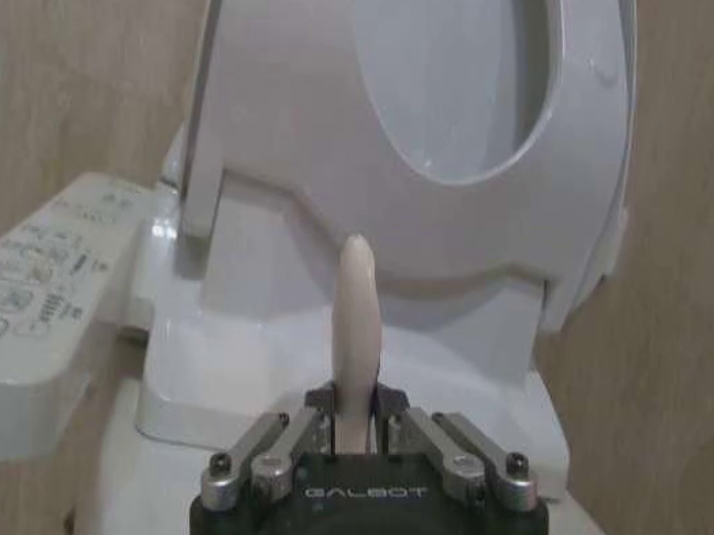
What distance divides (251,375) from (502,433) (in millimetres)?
220

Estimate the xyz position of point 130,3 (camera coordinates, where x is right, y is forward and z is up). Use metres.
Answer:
(-0.305, 0.575, 0.266)

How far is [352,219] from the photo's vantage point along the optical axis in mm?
355

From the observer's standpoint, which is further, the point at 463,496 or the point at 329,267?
the point at 329,267

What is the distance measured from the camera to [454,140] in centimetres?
42.6

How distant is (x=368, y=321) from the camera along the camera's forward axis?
0.576 feet

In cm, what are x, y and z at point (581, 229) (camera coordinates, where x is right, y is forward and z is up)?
(20.7, 42.0, 2.7)

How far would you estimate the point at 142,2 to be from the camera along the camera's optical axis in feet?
1.903

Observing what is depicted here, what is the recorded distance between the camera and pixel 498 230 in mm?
401

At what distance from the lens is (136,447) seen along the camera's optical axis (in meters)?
0.276

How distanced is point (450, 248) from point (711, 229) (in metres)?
0.467

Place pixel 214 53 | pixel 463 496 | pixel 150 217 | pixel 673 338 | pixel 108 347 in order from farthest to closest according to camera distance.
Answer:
pixel 673 338, pixel 150 217, pixel 214 53, pixel 108 347, pixel 463 496

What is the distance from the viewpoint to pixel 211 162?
325 mm

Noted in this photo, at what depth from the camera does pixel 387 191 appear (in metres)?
0.357

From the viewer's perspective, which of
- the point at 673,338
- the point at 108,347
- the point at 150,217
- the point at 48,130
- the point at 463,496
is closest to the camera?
the point at 463,496

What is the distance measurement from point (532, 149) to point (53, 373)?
37.4 centimetres

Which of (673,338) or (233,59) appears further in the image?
(673,338)

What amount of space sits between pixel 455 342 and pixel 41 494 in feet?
2.061

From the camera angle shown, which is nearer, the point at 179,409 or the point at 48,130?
the point at 179,409

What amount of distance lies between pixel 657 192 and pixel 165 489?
75.3 cm

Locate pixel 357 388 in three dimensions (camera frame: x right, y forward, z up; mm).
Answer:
(0, 180, -37)

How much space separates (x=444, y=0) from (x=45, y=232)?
14.73 inches

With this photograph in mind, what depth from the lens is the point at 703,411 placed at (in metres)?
0.592
